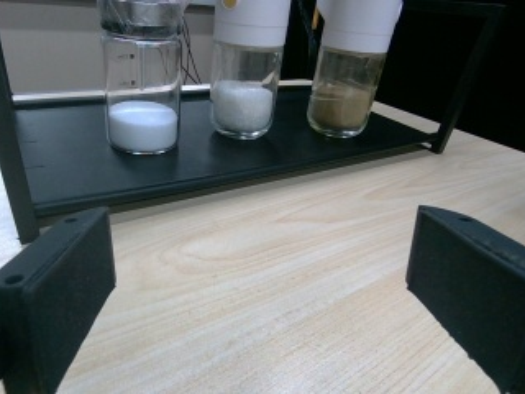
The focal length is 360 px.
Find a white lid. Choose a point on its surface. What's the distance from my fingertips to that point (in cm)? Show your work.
Where the fingertips would meet: pixel (261, 220), depth ≈ 11.4 cm
White lid: pixel (251, 20), depth ≈ 26.4 cm
Ahead = object depth - fingertip depth = 26.4 - 11.4 = 15.0 cm
Right of the fingertips ≈ 0.6 cm
Down from the fingertips ≈ -13.9 cm
Distance = √(ahead² + right² + down²) = √(15.0² + 0.6² + (-13.9)²) = 20.5 cm
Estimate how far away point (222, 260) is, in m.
0.197
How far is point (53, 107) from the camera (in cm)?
34.9
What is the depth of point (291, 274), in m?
0.192
